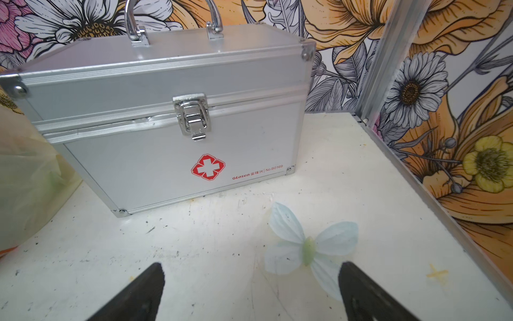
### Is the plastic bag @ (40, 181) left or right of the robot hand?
Left, I think.

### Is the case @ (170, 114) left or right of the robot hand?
Left, I think.

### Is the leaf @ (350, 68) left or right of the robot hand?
Right, I think.

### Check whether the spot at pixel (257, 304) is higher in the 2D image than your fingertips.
No.

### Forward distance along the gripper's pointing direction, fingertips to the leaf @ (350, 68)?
Estimated 0.380 m.

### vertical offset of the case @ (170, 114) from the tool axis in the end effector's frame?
Move 0.055 m up.

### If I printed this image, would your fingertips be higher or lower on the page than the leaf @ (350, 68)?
In the image, the fingertips appear lower than the leaf @ (350, 68).

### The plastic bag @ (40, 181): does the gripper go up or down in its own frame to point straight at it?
Move the gripper down.

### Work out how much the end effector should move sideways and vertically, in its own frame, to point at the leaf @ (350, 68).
Move the gripper 0.221 m right and 0.096 m up.

